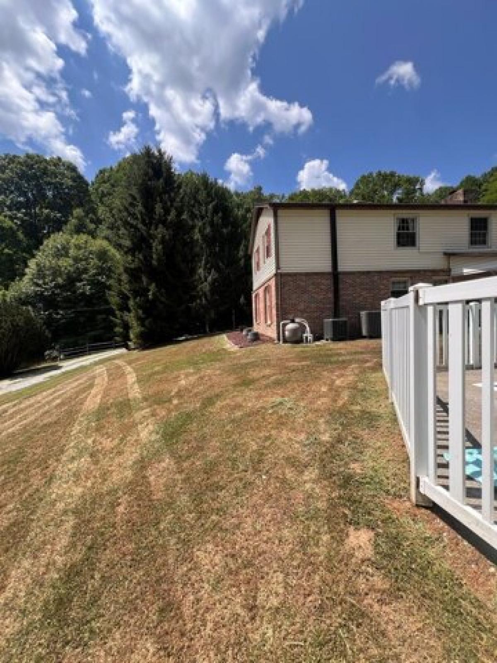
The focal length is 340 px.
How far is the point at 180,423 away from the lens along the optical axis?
5.32 metres

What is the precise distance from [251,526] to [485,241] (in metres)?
16.6

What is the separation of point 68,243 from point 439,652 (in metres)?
42.1

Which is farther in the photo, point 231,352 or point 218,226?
point 218,226

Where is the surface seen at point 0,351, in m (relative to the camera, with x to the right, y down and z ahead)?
(-15.46, 1.23, 21.33)

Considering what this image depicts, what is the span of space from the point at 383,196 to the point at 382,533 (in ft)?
159

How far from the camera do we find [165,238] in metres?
20.7

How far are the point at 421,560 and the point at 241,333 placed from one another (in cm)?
1674

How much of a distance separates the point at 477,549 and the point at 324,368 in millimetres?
5270

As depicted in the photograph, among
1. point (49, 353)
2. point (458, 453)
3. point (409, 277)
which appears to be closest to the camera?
point (458, 453)

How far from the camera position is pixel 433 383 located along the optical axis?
6.86 feet

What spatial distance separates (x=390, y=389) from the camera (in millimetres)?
4520

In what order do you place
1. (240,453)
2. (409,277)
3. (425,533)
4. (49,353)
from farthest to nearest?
(49,353) > (409,277) > (240,453) > (425,533)

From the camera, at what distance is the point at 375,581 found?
78.0 inches

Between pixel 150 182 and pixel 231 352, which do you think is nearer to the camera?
pixel 231 352

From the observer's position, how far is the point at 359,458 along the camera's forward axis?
3293 mm

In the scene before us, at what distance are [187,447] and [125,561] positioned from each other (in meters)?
1.79

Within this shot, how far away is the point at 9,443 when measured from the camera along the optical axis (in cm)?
655

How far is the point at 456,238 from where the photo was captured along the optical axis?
565 inches

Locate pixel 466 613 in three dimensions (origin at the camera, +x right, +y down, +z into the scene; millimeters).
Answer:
(1093, 1416, 1718)

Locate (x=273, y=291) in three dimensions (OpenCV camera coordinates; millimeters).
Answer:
(1031, -1672, 14305)

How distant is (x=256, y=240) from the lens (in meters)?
19.0
